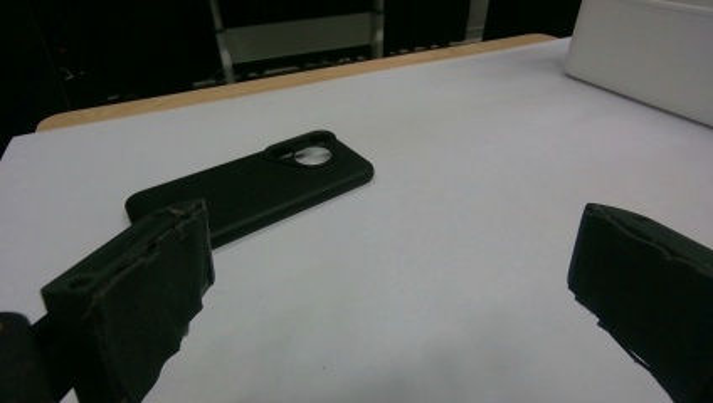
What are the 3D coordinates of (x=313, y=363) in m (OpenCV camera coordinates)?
(-0.019, 0.073, 0.163)

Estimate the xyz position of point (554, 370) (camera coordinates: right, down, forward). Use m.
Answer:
(0.089, 0.076, 0.162)

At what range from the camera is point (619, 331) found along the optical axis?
7.6 cm

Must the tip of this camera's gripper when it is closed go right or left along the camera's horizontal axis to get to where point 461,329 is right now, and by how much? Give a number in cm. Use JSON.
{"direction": "right", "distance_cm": 4.1}

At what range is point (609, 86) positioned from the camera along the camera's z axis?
40.7 cm

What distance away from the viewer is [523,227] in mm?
235

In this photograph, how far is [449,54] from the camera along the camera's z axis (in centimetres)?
57.8

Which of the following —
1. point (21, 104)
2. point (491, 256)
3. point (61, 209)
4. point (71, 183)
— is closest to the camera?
point (491, 256)

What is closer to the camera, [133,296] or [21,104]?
[133,296]

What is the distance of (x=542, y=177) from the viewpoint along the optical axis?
27.9 centimetres

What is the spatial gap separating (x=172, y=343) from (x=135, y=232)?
0.024 metres

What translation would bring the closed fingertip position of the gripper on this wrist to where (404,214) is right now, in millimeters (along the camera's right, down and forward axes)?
(22, 2, 132)

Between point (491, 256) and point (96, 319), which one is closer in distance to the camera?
point (96, 319)

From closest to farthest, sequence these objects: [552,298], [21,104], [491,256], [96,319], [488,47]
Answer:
[96,319] → [552,298] → [491,256] → [488,47] → [21,104]

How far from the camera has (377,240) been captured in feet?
0.736

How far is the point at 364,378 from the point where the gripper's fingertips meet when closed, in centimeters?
8.4

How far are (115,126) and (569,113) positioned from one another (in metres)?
0.445

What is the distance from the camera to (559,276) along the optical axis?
204mm

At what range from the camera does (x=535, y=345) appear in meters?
0.171

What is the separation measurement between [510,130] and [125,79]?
6.118 ft

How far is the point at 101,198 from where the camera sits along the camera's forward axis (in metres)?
0.252

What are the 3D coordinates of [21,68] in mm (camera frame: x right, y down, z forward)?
(-967, -387, 1049)

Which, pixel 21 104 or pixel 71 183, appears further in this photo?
pixel 21 104

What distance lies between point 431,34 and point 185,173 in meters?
2.533

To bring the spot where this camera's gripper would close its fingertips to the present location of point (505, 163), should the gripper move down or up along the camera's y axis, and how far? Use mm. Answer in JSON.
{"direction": "up", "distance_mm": 37}

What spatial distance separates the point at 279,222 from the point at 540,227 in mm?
169

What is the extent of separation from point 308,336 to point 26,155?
296 mm
